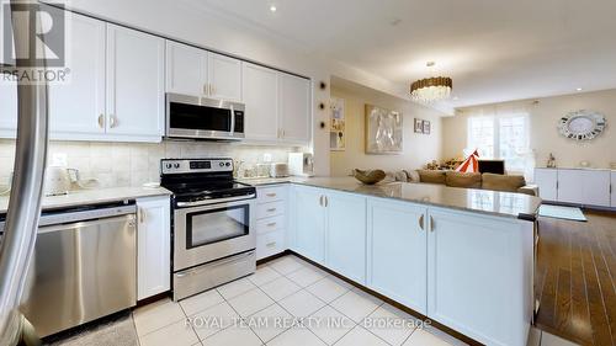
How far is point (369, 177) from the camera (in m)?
2.579
